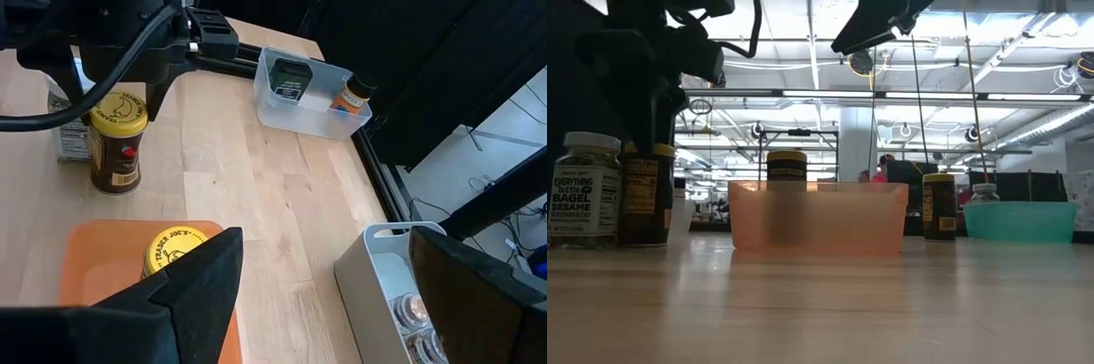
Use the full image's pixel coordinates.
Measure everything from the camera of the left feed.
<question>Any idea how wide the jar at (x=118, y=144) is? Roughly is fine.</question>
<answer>To grasp the jar at (x=118, y=144), the gripper must open about 2 inches.</answer>
